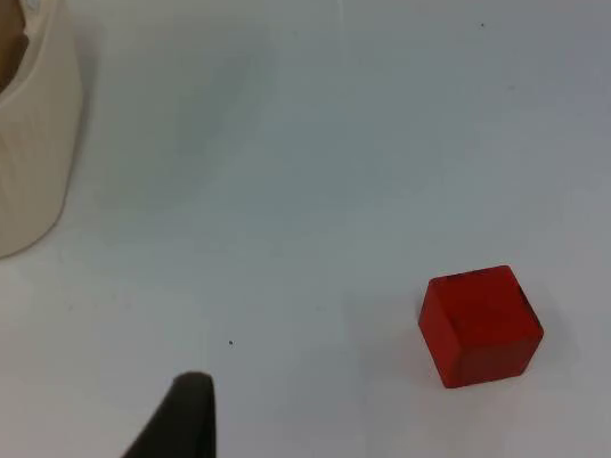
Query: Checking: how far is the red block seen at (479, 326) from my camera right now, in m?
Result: 0.373 m
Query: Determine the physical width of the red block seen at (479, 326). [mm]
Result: 67 mm
